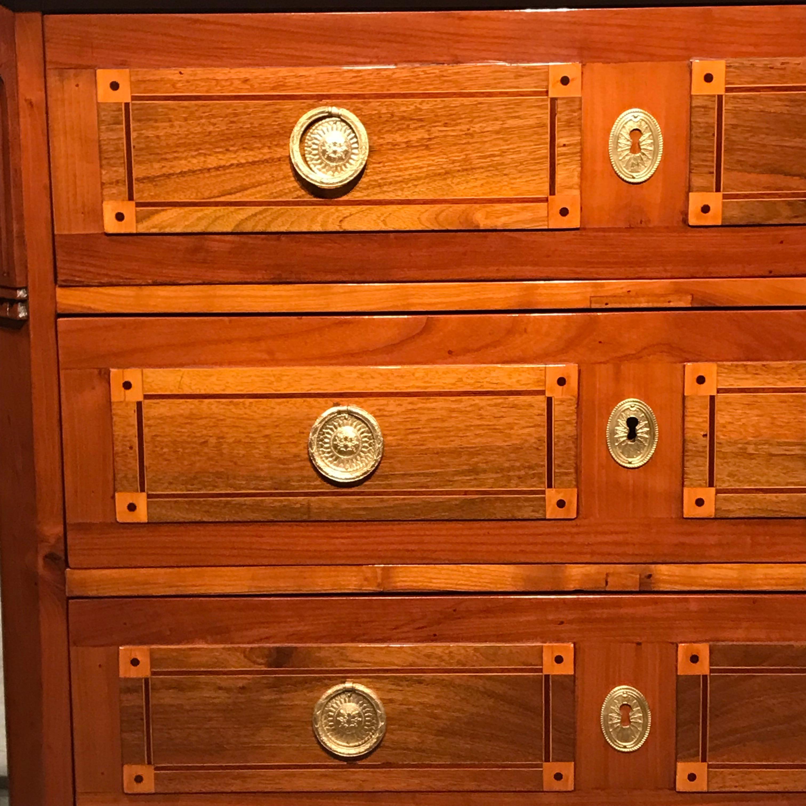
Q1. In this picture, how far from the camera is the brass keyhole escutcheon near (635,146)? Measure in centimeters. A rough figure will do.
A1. 113 cm

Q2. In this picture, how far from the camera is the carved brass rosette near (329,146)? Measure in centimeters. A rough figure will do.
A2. 112 cm

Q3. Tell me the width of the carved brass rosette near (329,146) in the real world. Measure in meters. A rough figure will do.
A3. 0.06 m

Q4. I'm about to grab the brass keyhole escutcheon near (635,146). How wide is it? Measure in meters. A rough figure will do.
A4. 0.04 m

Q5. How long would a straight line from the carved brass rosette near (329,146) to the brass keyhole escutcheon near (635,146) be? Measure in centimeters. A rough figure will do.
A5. 23 cm

